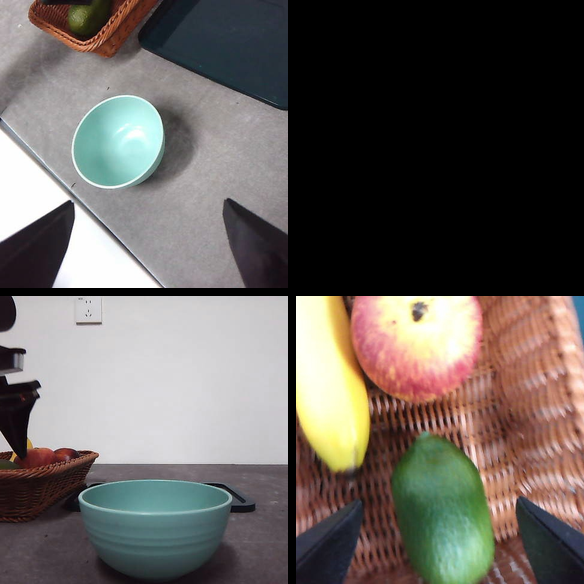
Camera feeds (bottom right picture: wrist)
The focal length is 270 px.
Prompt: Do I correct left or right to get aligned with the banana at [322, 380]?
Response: left

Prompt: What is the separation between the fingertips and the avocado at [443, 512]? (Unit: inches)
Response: 0.5 inches

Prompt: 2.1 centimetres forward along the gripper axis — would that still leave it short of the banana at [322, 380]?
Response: yep

